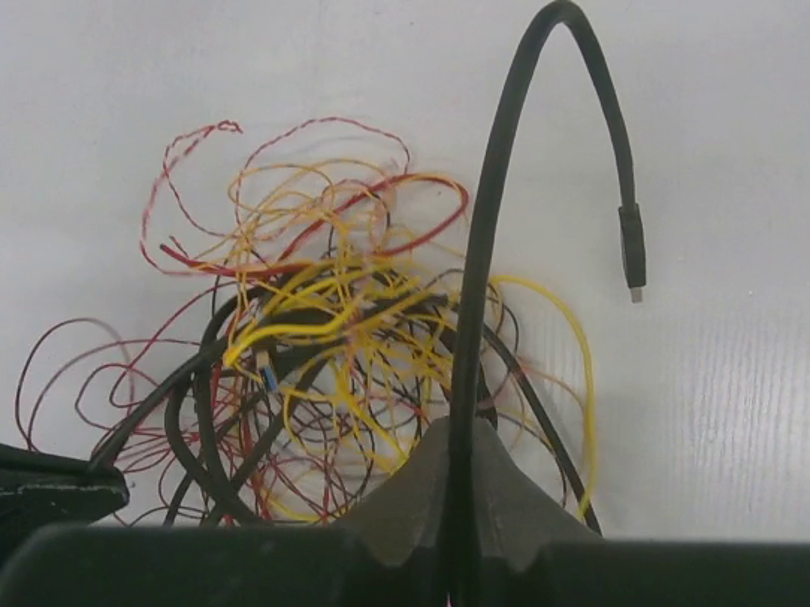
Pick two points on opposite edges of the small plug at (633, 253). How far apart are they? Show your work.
Actual span ≈ 4.8 cm
Endpoints: (630, 207), (637, 302)
Apparent span = √((637 - 630)² + (302 - 207)²) = 95 px
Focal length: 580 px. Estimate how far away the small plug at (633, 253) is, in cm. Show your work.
Distance = focal length · actual span / apparent span = 580 · 4.8 / 95 = 29.3 cm
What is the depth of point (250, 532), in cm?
3.5
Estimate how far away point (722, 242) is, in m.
0.294
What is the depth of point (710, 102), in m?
0.303
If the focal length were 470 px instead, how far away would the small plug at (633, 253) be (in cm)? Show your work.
Distance = focal length · actual span / apparent span = 470 · 4.8 / 95 = 23.7 cm
